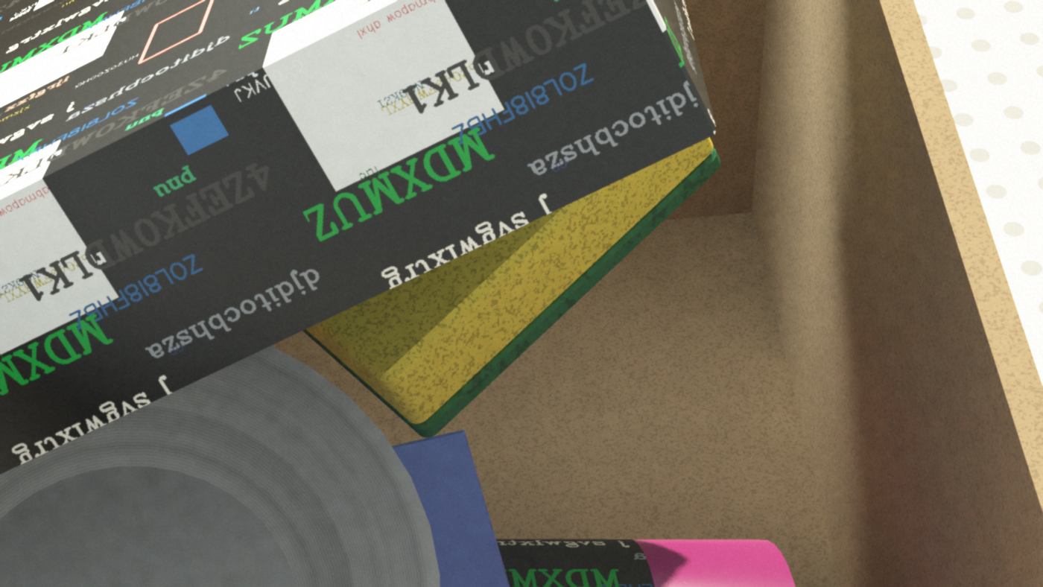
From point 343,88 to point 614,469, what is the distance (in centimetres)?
35.5

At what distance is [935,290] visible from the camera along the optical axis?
564 mm

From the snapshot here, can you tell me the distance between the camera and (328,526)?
0.55m

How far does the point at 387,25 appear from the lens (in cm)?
43.0

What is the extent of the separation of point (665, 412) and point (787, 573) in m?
0.16

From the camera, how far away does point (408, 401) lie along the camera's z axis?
59.0 centimetres

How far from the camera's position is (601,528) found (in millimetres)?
753

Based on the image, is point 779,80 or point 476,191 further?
point 779,80

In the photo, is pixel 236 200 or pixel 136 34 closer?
pixel 236 200

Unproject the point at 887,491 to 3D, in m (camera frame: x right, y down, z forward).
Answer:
(0.104, 0.056, 0.644)

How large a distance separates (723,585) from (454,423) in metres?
0.18

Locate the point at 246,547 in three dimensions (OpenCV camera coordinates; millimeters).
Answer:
(-67, 62, 551)

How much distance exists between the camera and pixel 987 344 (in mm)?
517

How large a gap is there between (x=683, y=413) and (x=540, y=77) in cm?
36.4

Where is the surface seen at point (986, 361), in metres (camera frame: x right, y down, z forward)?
(0.106, 0.016, 0.520)

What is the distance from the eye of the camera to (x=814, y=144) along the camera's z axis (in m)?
0.71

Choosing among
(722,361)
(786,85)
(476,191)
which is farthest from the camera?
(722,361)

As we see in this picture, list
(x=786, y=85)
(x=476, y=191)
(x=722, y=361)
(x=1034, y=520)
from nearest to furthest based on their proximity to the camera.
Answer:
1. (x=476, y=191)
2. (x=1034, y=520)
3. (x=786, y=85)
4. (x=722, y=361)

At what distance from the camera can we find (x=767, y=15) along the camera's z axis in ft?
2.55

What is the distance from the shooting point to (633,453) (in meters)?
0.77

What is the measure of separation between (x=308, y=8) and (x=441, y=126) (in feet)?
0.13

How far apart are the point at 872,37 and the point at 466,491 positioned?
16.3cm

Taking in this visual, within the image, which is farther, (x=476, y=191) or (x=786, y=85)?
(x=786, y=85)
